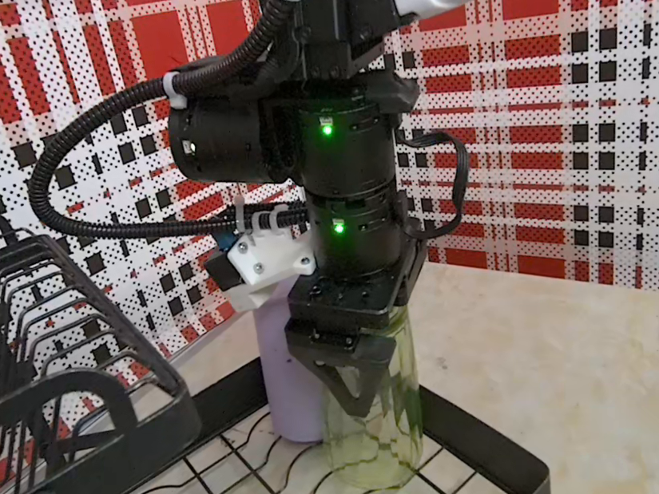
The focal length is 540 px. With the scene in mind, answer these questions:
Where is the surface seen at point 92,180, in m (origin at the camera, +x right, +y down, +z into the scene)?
(-0.270, -0.072, 0.640)

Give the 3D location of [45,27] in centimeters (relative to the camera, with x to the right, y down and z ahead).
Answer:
(-28.7, -21.0, 57.0)

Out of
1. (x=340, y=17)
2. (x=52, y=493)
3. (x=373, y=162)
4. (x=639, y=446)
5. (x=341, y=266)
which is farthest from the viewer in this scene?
(x=639, y=446)

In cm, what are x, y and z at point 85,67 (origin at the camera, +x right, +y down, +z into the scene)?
(-26.5, -18.5, 61.0)

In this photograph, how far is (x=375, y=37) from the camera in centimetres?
25.7

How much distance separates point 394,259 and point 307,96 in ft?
0.330

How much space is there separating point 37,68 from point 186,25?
0.197m

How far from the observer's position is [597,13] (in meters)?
0.579

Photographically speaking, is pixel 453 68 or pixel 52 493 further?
pixel 453 68

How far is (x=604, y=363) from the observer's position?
0.517m

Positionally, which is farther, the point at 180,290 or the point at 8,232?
the point at 180,290

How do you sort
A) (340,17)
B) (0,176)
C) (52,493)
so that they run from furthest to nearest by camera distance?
(0,176) → (340,17) → (52,493)

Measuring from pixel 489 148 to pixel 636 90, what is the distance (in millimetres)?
191

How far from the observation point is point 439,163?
777 mm

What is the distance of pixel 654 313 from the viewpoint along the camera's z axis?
564 mm

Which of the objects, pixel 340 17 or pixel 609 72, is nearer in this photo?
pixel 340 17

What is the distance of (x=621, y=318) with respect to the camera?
0.570m

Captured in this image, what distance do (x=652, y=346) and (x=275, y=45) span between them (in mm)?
470

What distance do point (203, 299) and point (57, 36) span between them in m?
0.363

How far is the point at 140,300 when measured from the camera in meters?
0.715

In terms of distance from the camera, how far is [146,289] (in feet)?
2.357

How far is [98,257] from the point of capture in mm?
661

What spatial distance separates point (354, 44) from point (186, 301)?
572 millimetres
